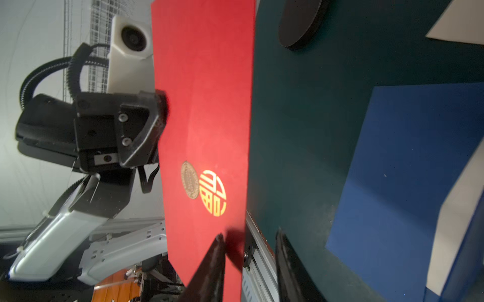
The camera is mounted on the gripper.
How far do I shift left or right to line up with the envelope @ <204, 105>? I'd say 2.5 centimeters left.
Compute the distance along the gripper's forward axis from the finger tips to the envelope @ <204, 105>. Roughly 3.8 centimeters.
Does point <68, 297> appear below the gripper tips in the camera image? Yes.
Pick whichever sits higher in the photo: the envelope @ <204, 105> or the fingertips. In the photo, the envelope @ <204, 105> appears higher than the fingertips.
